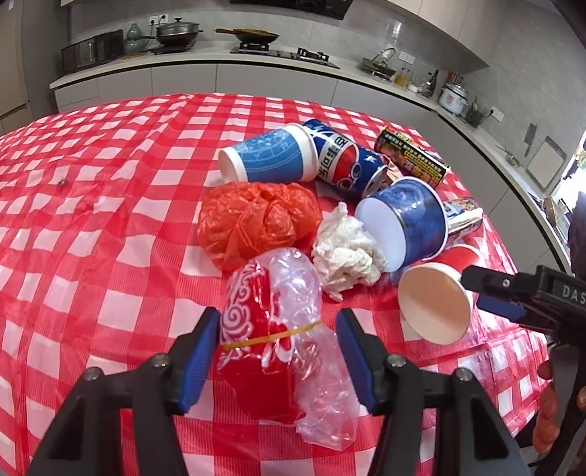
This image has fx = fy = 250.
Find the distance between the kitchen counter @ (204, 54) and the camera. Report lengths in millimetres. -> 1109
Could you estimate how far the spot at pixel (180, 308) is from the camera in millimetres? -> 153
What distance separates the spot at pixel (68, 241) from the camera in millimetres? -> 158
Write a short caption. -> A robot gripper reaches toward a clear plastic bag among cups, cans and crumpled litter.
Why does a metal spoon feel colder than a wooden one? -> Metal conducts heat away from your hand faster than wood does.
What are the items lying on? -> A red and white checked tablecloth
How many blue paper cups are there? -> Two
